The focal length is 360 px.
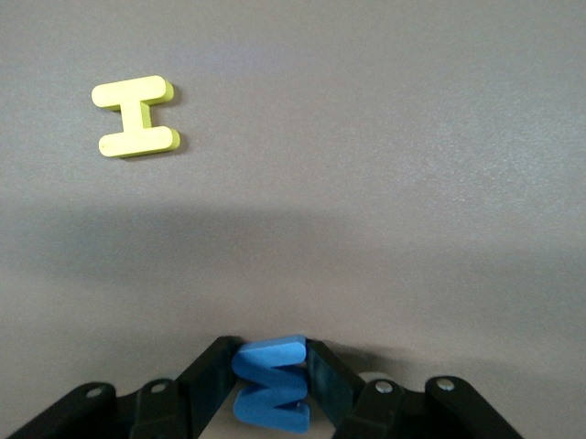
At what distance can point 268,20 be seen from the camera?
0.143m

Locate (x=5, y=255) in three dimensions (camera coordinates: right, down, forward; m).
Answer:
(-0.133, 0.016, 0.161)

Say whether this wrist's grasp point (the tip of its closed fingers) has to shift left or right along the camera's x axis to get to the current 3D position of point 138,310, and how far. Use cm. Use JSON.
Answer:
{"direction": "left", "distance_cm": 5.9}

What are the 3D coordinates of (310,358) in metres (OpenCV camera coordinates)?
(0.006, 0.055, 0.141)

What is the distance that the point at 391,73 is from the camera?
0.140 metres

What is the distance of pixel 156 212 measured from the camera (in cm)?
15.3

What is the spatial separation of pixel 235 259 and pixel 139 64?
9.3 cm

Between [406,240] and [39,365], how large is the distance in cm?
17.5

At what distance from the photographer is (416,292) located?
14.5cm

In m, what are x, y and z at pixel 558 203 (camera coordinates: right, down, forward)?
(0.103, -0.007, 0.137)

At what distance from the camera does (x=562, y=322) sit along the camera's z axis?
140 millimetres

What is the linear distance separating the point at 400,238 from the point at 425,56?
0.073 meters

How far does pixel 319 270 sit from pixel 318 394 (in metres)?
0.047

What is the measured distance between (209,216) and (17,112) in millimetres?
99

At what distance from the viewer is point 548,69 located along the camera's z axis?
0.135 metres

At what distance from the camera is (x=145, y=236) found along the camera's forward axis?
15.4 cm

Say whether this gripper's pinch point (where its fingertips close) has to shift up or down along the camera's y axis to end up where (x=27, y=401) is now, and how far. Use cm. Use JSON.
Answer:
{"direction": "down", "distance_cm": 2.5}

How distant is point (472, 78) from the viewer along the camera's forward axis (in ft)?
0.452

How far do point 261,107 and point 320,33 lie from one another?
0.038 m

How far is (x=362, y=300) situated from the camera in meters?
0.147

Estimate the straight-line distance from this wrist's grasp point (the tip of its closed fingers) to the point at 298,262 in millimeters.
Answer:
46

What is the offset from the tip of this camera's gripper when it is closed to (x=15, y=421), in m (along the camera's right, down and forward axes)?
(-0.120, 0.034, 0.001)
